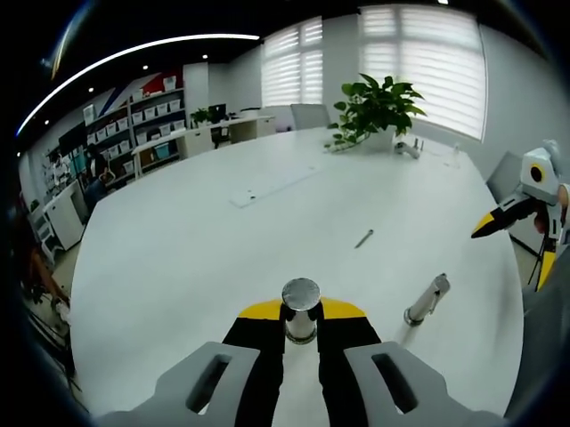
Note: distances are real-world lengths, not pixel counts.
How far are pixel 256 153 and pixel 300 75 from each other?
294.4 cm

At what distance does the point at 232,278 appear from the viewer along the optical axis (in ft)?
0.72

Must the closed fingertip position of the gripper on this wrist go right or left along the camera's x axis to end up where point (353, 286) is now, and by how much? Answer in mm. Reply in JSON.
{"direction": "right", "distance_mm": 63}

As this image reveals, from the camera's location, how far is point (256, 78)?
10.910 ft

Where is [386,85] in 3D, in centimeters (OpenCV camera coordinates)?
(39.2, -58.7, 61.9)

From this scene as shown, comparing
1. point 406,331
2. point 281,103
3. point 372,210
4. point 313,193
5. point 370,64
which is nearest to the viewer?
point 406,331

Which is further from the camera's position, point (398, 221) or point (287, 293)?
point (398, 221)

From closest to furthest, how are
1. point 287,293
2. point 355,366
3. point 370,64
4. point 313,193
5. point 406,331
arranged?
point 355,366, point 287,293, point 406,331, point 313,193, point 370,64

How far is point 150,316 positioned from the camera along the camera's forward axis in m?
0.16

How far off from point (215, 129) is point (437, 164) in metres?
3.66

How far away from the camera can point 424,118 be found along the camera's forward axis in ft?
5.46

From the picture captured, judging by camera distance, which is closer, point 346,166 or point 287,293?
point 287,293

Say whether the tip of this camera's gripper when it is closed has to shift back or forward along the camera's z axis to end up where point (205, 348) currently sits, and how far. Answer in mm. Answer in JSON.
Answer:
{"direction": "back", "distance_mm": 62}

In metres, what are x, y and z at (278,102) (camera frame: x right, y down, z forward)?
(-0.390, -2.293, 3.246)

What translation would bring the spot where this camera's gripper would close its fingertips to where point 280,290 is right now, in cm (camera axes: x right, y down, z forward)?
(-2.4, 2.7, 9.4)

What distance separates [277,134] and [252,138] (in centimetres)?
207.7

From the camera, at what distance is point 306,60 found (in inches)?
92.97

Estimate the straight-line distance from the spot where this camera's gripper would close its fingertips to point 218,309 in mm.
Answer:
124

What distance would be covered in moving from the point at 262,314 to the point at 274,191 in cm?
34.8

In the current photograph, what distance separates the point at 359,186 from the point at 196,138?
2.50 m

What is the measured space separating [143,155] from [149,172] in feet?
1.46

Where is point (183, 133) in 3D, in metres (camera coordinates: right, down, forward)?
(-1.535, -1.130, 2.018)

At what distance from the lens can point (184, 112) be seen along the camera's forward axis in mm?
3497

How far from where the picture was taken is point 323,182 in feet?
1.49

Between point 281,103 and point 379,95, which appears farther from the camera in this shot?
point 281,103

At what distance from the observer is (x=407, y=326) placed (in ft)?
0.51

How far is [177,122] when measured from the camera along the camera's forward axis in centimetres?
344.7
